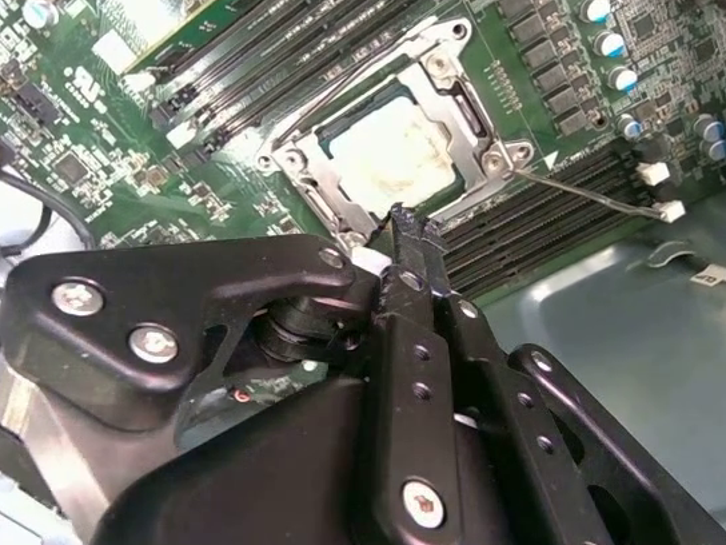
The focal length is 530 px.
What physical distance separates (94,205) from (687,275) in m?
0.257

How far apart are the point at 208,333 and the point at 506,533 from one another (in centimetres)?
5.7

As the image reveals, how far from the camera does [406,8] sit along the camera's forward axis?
0.627 ft

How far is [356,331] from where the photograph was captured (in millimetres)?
115

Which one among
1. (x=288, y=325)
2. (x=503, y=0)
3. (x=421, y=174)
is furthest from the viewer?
(x=421, y=174)

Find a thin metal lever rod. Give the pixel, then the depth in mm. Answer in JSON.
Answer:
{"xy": [598, 195], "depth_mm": 227}

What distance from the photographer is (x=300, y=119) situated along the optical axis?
0.214 metres

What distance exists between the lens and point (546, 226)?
237mm

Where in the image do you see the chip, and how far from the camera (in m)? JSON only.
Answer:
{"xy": [391, 150], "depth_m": 0.214}

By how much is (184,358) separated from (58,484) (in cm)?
2.2

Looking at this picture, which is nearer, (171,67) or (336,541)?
(336,541)

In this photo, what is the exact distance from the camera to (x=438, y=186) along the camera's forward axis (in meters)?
0.222

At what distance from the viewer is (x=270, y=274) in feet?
0.317

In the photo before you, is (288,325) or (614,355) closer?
(288,325)

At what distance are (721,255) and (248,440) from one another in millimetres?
210

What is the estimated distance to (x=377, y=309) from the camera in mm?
109

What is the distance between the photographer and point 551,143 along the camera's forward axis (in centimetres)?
21.8

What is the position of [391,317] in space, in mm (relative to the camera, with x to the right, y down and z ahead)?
(5, 8, 101)

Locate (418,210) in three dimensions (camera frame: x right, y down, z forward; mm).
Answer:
(24, -27, 231)
